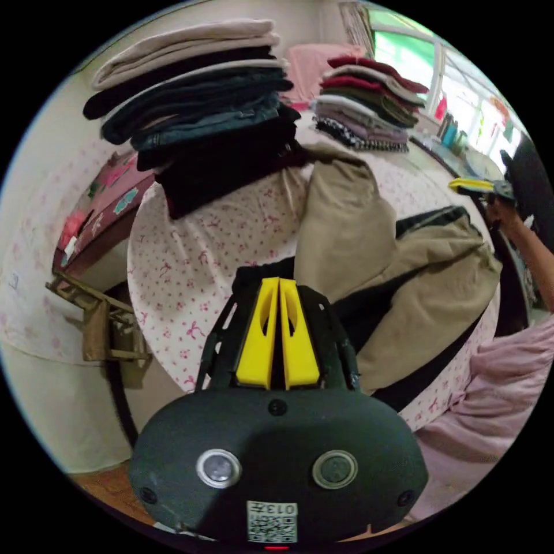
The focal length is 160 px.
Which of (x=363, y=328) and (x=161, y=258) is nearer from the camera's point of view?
(x=363, y=328)

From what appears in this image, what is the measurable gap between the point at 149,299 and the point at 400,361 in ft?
1.907

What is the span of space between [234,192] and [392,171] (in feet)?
2.128

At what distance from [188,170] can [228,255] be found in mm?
264

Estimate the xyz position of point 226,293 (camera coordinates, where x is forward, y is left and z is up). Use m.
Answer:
(0.329, 0.112, -0.025)

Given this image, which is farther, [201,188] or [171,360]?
[201,188]

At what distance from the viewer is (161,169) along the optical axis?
28.8 centimetres

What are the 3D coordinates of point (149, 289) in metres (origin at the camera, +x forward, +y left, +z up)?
(0.346, 0.343, -0.022)

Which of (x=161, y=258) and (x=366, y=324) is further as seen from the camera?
(x=161, y=258)

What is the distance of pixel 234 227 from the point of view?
39.9cm

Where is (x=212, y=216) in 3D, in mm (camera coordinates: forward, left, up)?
(419, 192, 185)

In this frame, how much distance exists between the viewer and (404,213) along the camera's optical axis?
0.400m

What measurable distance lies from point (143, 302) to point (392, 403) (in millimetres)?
612

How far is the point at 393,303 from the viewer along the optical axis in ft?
0.785

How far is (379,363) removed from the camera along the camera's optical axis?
0.234 metres

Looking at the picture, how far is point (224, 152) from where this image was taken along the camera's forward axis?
0.342 meters

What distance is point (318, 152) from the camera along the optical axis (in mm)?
454

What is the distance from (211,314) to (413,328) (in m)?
0.391

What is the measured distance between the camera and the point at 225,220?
410 millimetres

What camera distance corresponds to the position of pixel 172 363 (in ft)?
0.915

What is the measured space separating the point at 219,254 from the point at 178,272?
117 mm
